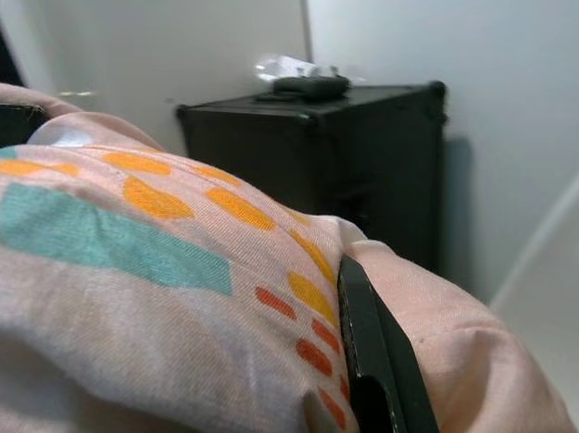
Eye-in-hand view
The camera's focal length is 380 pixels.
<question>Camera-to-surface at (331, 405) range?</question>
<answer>2.4 inches.</answer>
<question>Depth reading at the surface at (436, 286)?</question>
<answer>4.2 inches.</answer>
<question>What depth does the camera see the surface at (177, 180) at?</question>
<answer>3.5 inches.</answer>
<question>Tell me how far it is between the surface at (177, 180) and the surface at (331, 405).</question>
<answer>2.3 inches.</answer>
